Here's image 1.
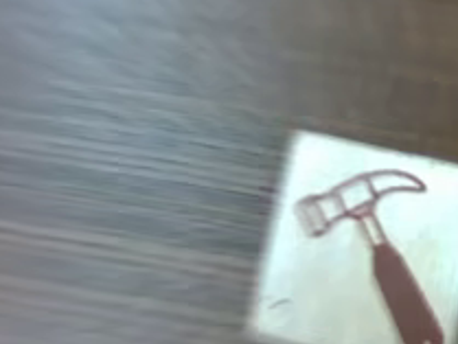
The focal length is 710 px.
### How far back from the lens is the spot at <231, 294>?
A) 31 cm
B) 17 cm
B

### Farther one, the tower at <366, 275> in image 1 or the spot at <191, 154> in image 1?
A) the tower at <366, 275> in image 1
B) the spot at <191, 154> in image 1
B

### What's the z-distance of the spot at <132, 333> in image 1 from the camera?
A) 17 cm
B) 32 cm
A

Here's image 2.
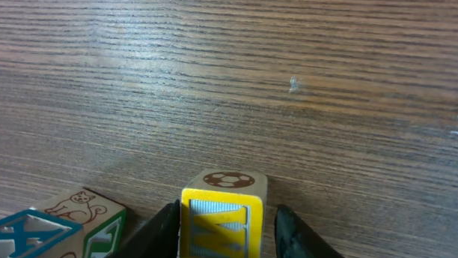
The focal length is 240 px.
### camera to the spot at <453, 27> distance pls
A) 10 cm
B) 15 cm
A

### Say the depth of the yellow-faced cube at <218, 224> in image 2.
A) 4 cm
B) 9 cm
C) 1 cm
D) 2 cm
B

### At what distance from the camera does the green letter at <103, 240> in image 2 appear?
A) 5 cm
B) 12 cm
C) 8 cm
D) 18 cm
B

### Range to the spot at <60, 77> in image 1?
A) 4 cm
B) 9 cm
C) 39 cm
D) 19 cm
D

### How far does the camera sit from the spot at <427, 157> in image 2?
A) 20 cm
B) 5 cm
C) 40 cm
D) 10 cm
D

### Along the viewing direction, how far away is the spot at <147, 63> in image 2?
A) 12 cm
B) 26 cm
A

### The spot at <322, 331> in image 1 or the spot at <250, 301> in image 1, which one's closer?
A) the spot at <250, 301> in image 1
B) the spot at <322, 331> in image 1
B

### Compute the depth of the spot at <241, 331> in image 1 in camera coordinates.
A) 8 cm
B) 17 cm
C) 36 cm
B

